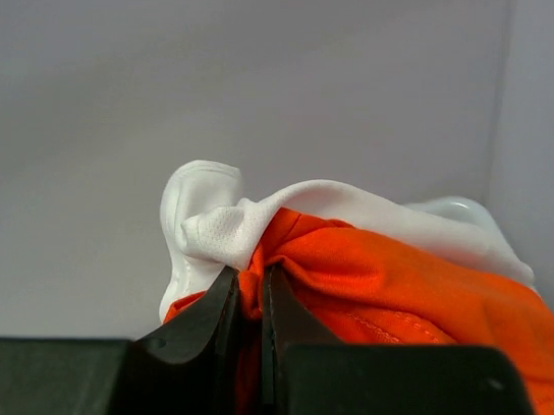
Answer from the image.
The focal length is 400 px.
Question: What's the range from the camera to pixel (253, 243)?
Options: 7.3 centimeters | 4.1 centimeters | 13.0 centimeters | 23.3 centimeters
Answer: 13.0 centimeters

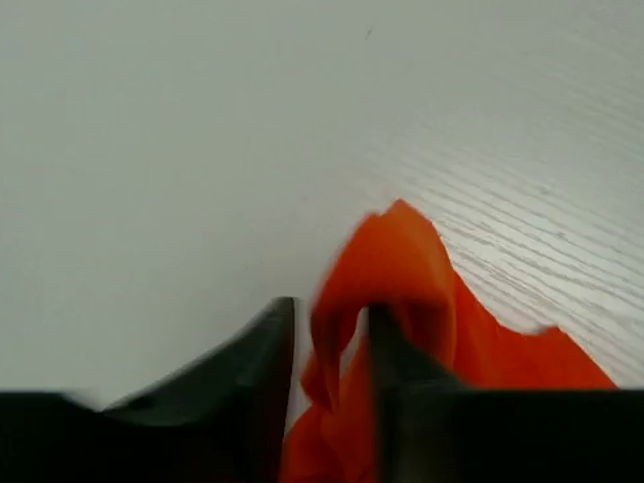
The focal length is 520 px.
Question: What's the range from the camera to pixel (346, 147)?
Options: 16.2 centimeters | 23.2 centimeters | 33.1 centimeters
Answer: 23.2 centimeters

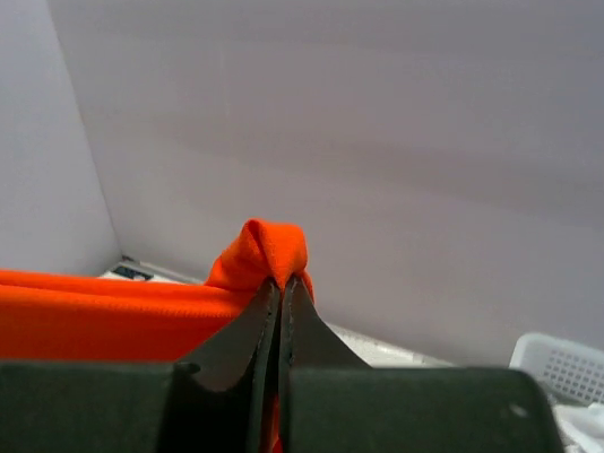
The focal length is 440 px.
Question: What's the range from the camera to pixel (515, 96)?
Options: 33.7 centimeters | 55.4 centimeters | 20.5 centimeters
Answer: 55.4 centimeters

